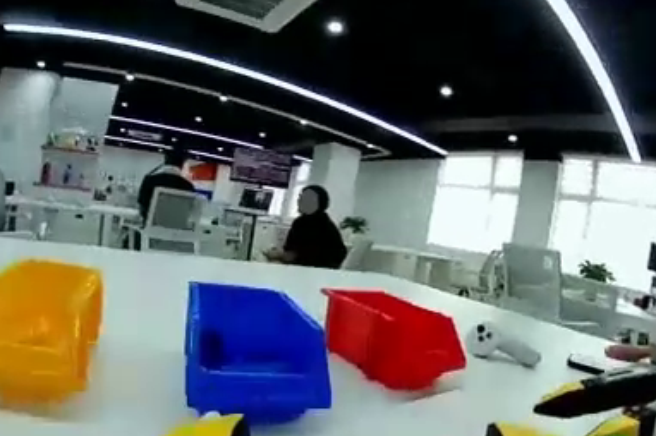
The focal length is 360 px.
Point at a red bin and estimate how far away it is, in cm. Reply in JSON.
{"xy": [394, 335], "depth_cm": 37.4}
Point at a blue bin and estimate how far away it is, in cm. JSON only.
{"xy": [251, 349], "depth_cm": 38.2}
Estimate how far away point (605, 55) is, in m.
2.02
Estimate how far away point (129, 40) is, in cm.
270.8
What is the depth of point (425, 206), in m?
5.41
